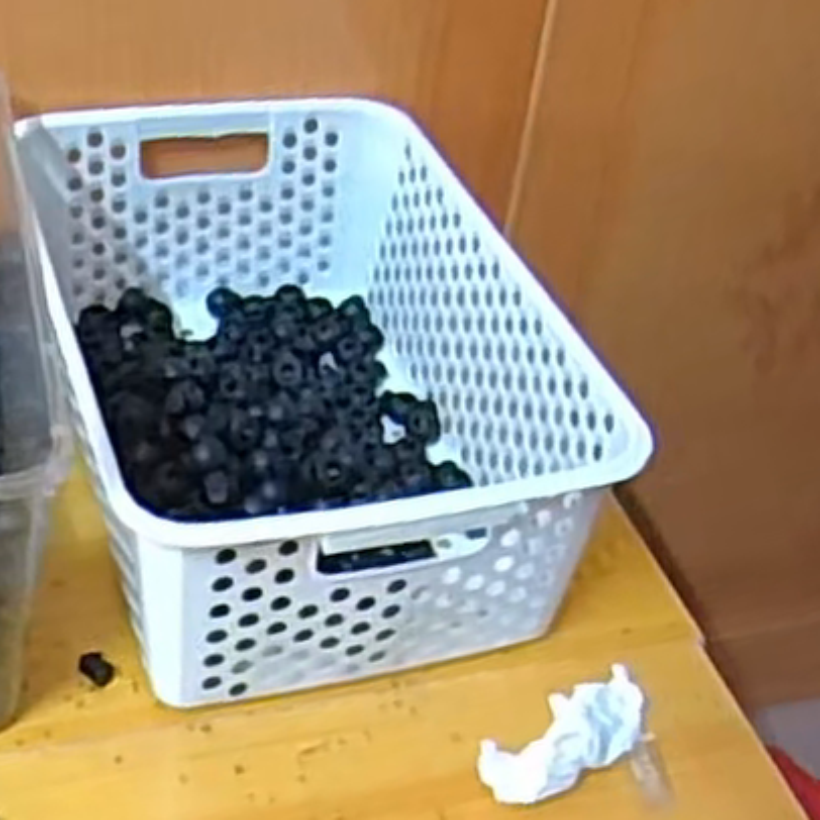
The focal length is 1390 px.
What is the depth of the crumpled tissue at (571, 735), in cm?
54.5
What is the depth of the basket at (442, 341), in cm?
63.1
